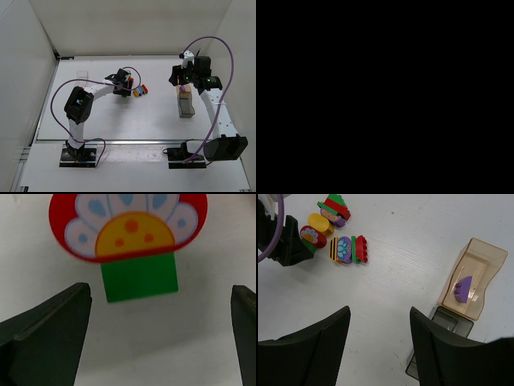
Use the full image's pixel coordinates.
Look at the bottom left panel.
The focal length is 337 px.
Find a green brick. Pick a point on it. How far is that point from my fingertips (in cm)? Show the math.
Where the fingertips would meet: at (158, 292), depth ≈ 14.9 cm
Green brick: at (141, 279), depth ≈ 14.5 cm
Forward = object depth - fingertip depth = 14.5 - 14.9 = -0.4 cm
Right of the fingertips ≈ -0.8 cm
Down from the fingertips ≈ -0.6 cm
Distance = √(forward² + right² + down²) = √((-0.4)² + (-0.8)² + (-0.6)²) = 1.1 cm
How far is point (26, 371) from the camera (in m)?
0.088
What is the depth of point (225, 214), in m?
0.173
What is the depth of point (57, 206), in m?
0.129
